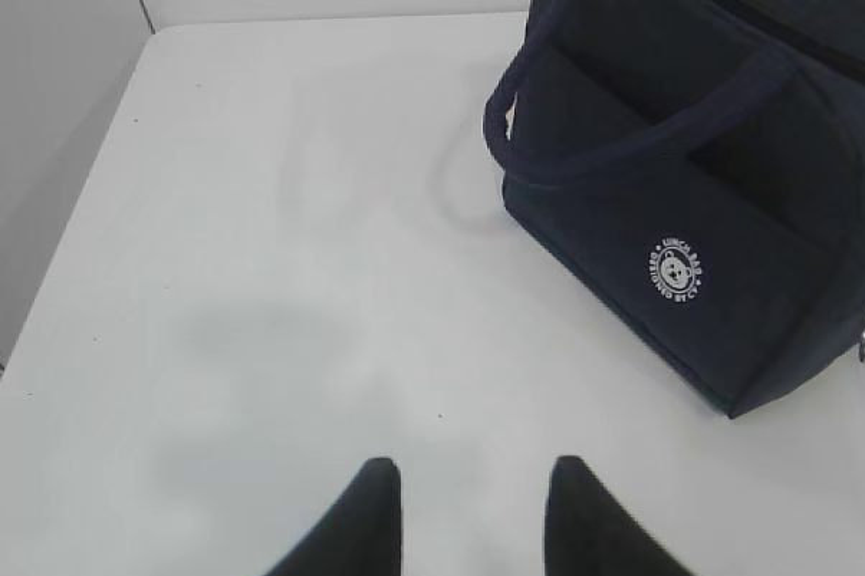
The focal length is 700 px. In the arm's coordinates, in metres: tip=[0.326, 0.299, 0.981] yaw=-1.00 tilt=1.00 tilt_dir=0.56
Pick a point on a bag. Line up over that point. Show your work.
Bag: at (710, 157)
Spot straight below the gripper: below the picture
Offset right in the picture ≈ 0.109 m
Offset up in the picture ≈ 0.207 m
Picture right, in the arm's axes = (cos(yaw), sin(yaw)) = (cos(-1.00), sin(-1.00)) = (0.540, -0.841)
Picture up, in the arm's axes = (-sin(yaw), cos(yaw)) = (0.841, 0.540)
Move = offset right * picture right + offset up * picture up = 0.109 * (0.540, -0.841) + 0.207 * (0.841, 0.540) = (0.233, 0.020) m
Goal = tip + move = (0.326, 0.299) + (0.233, 0.020) = (0.559, 0.319) m
Distance to move = sqrt(0.233^2 + 0.020^2) = 0.234 m
Lined up already (within 0.02 m)? 0.234 >= 0.02, so no
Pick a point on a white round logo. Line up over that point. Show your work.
White round logo: at (676, 269)
Spot straight below the gripper: below the picture
Offset right in the picture ≈ 0.110 m
Offset up in the picture ≈ 0.199 m
Picture right, in the arm's axes = (cos(yaw), sin(yaw)) = (cos(-1.00), sin(-1.00)) = (0.540, -0.841)
Picture up, in the arm's axes = (-sin(yaw), cos(yaw)) = (0.841, 0.540)
Move = offset right * picture right + offset up * picture up = 0.110 * (0.540, -0.841) + 0.199 * (0.841, 0.540) = (0.227, 0.015) m
Goal = tip + move = (0.326, 0.299) + (0.227, 0.015) = (0.553, 0.314) m
Distance to move = sqrt(0.227^2 + 0.015^2) = 0.227 m
Lined up already (within 0.02 m)? 0.227 >= 0.02, so no
